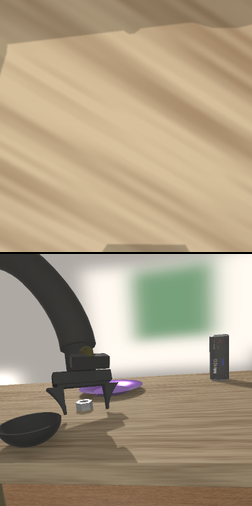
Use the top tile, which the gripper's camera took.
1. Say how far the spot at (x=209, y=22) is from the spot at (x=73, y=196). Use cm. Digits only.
5.0
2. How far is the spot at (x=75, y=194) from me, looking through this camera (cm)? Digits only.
9.9
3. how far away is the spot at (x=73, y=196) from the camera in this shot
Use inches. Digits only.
3.9
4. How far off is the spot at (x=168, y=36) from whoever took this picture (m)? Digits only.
0.094
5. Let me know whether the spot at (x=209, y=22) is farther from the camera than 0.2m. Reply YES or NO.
NO
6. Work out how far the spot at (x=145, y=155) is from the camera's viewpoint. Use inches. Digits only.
3.9
